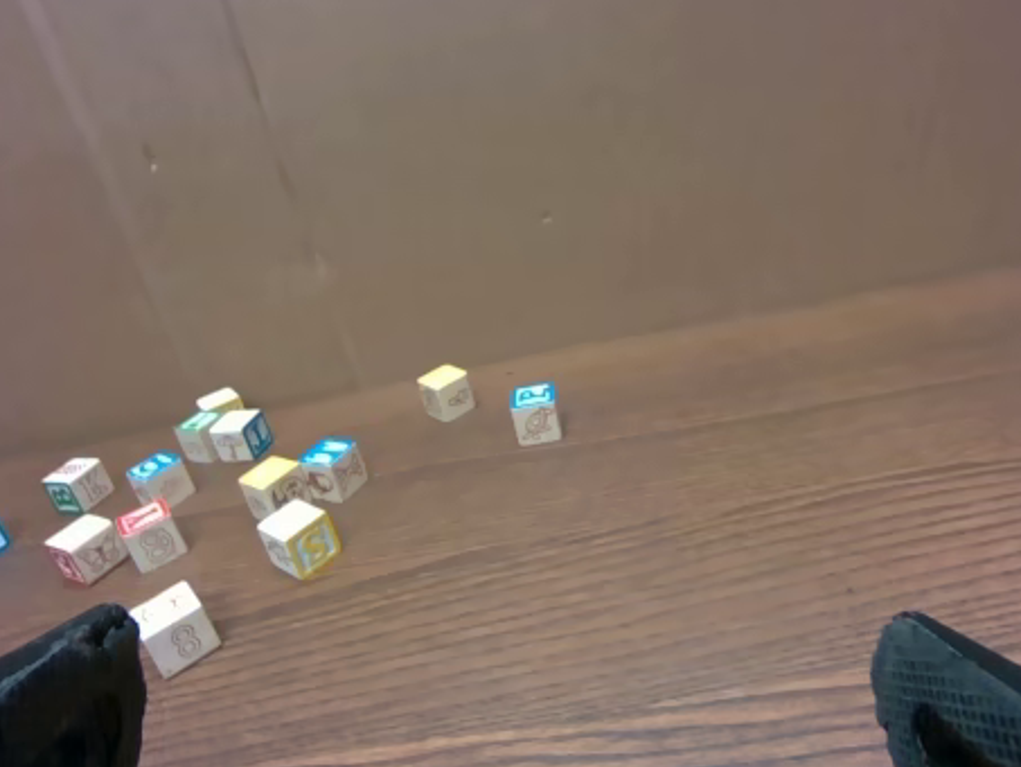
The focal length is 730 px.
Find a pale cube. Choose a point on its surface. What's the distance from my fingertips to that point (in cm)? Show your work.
Where the fingertips would meet: pixel (524, 647), depth ~ 9.5 cm
Pale cube: pixel (179, 630), depth ~ 36.2 cm
Ahead = object depth - fingertip depth = 36.2 - 9.5 = 26.7 cm
Right of the fingertips ~ -17.2 cm
Down from the fingertips ~ 9.1 cm
Straight-line distance = sqrt(ahead**2 + right**2 + down**2) = sqrt(26.7**2 + (-17.2)**2 + 9.1**2) = 33.0 cm
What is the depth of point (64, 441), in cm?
67.9
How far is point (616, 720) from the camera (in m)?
0.290
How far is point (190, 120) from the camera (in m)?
0.549
